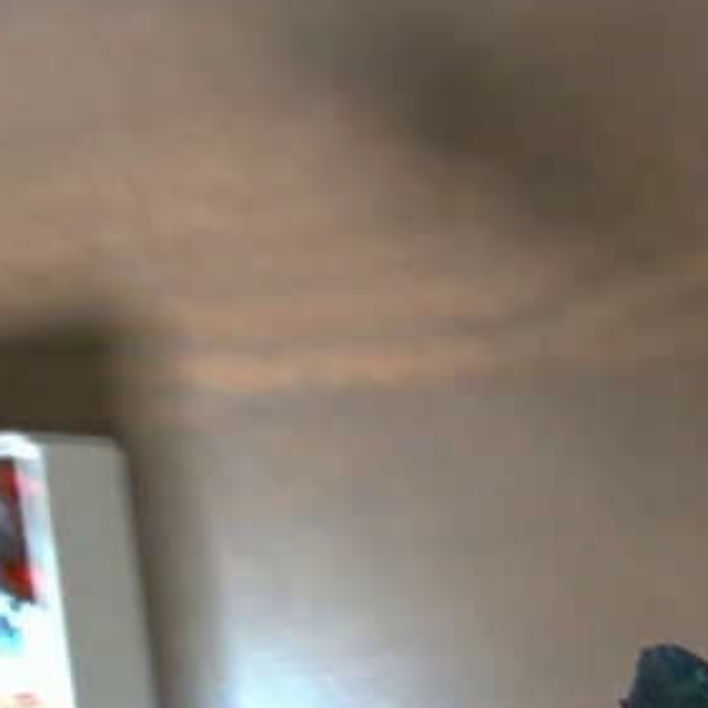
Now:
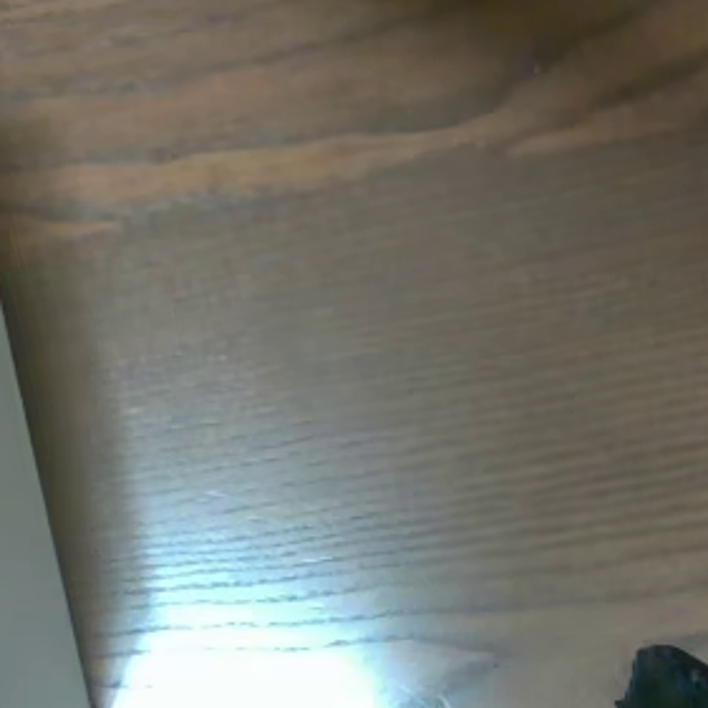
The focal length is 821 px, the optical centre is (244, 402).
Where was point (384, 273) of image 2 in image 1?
[451, 456]
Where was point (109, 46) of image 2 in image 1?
[226, 263]
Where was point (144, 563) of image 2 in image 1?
[229, 703]
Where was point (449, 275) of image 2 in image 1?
[507, 461]
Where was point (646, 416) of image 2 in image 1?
[684, 592]
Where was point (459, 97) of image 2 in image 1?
[515, 314]
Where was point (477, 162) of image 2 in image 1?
[531, 367]
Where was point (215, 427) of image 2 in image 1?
[300, 583]
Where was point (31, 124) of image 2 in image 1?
[158, 321]
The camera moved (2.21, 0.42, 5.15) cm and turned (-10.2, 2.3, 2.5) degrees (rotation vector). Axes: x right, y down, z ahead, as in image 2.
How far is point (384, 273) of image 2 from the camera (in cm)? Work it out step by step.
In image 1: (451, 456)
Lens distortion: small
With the camera's turn undone = (451, 456) rotated by (10.2, -2.3, -2.5) degrees = (416, 301)
Shift in x = 416 - 384 = 32 px
Pixels from centre = 416 - 244 = 172 px
Depth = (focal length * move right - pixels from centre * move ahead) / shift = (821 * 2.21 - 172 * 5.15) / 32 = (1814.41 - 885.8) / 32 = 928.61 / 32 = 29.0 cm
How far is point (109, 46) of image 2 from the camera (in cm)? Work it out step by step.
In image 1: (226, 263)
Lens distortion: small
With the camera's turn undone = (226, 263) rotated by (10.2, -2.3, -2.5) degrees = (182, 108)
Shift in x = 182 - 109 = 73 px
Pixels from centre = 182 - 244 = -62 px
Depth = (focal length * move right - pixels from centre * move ahead) / shift = (821 * 2.21 - (-62) * 5.15) / 73 = (1814.41 - (-319.3)) / 73 = 2133.71 / 73 = 29.2 cm
